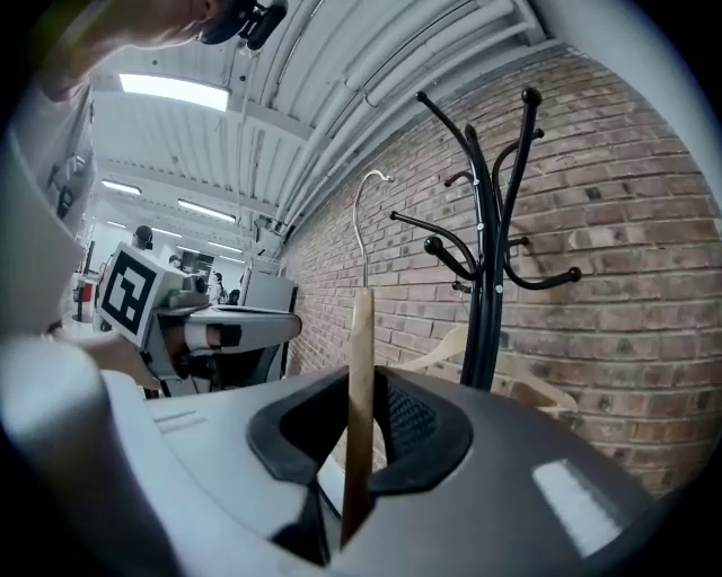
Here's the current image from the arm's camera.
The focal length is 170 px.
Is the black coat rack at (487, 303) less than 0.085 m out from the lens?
no

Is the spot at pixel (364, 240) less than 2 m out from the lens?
yes

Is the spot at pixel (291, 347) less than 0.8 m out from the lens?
no

